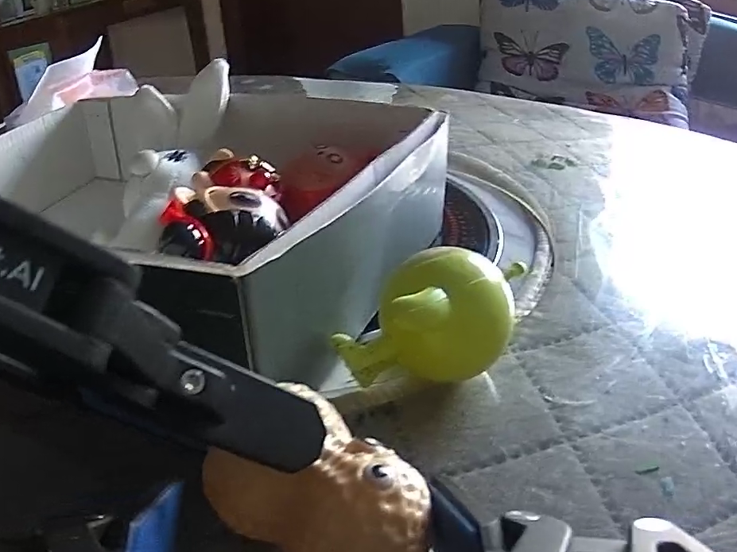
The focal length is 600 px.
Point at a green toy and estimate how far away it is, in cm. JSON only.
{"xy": [445, 315], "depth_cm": 18.9}
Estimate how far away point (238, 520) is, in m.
0.138
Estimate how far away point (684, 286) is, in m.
0.255
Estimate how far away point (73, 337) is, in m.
0.088
